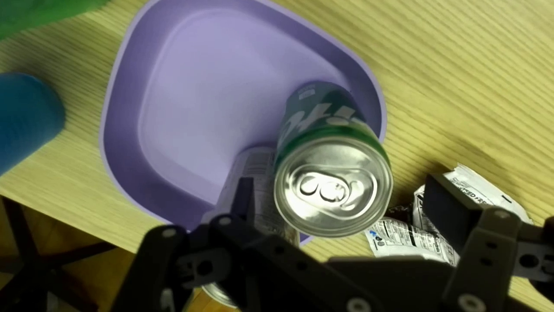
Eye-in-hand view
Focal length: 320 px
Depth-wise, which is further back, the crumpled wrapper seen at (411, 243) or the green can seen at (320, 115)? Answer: the crumpled wrapper
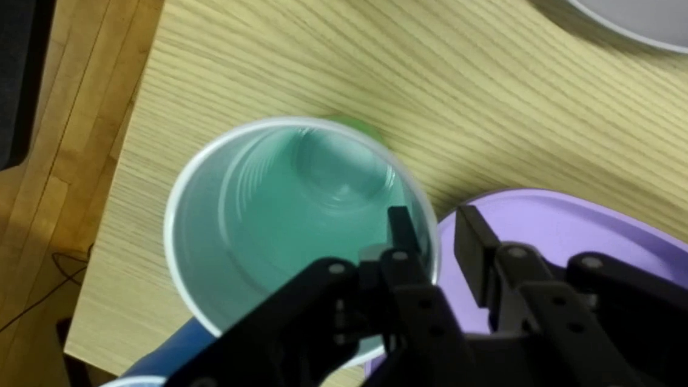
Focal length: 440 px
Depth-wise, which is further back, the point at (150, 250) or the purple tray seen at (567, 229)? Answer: the point at (150, 250)
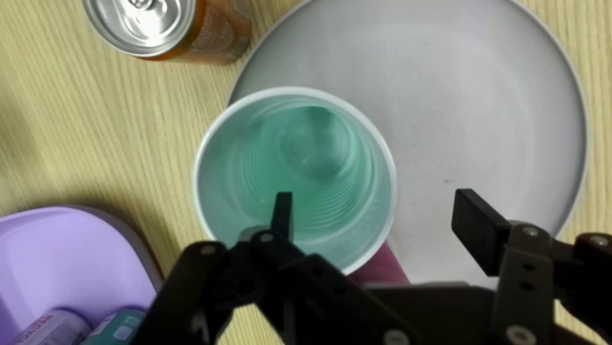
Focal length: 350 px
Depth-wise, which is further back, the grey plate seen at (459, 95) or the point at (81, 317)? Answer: the point at (81, 317)
